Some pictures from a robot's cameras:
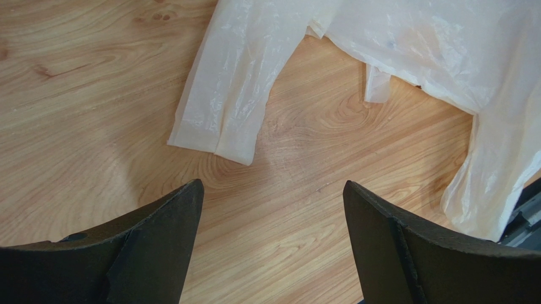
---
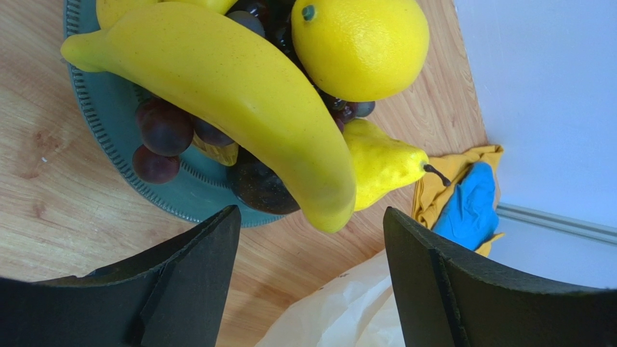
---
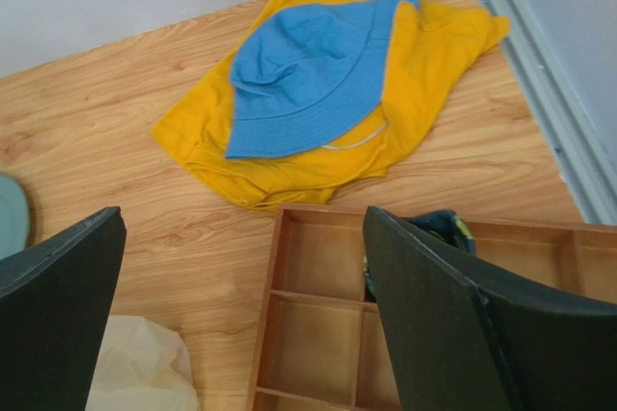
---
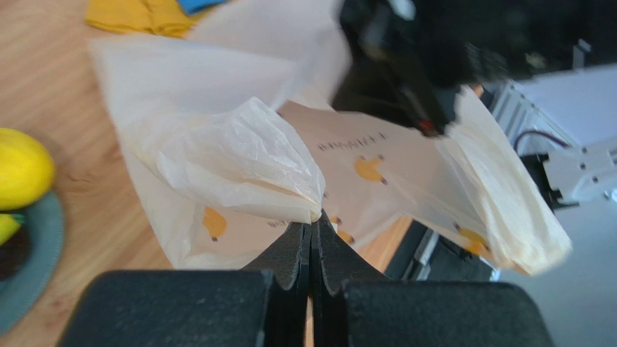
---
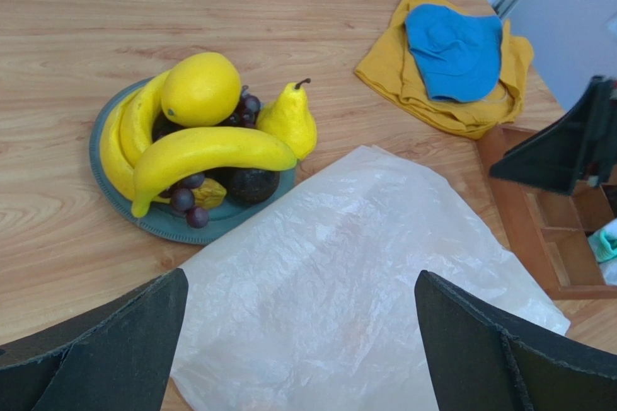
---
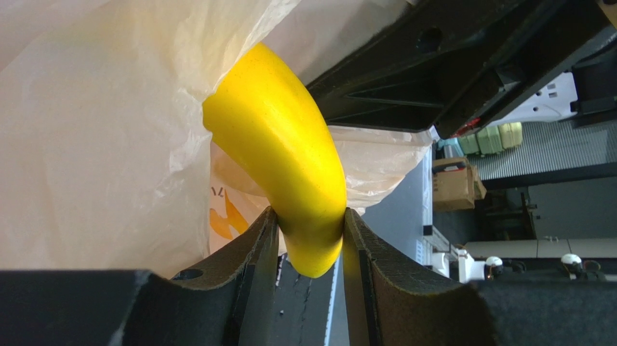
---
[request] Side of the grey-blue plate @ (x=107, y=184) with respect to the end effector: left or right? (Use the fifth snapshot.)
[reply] left
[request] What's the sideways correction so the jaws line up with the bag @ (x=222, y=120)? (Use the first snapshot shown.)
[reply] Roughly 36 millimeters left.
